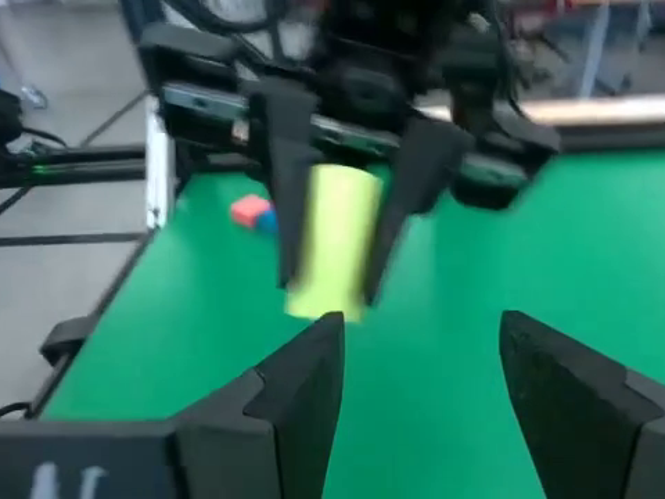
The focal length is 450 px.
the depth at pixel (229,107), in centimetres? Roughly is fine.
19 centimetres
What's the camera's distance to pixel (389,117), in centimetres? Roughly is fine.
19 centimetres
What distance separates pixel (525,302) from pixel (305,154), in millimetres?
249 millimetres
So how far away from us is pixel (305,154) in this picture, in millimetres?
173 millimetres
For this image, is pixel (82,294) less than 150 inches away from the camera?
yes
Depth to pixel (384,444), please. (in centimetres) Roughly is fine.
27 centimetres
